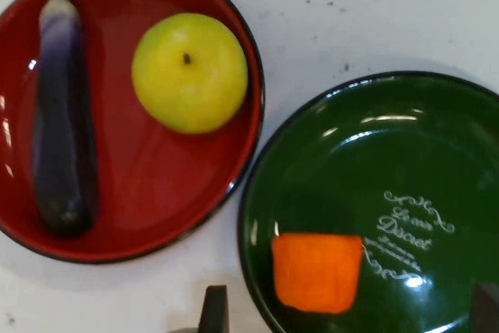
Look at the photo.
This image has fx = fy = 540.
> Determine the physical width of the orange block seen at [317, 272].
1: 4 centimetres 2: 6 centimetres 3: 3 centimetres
2
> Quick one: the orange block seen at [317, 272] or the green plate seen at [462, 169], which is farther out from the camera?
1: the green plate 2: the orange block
1
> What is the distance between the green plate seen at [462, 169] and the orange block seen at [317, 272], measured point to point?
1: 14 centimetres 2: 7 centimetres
1
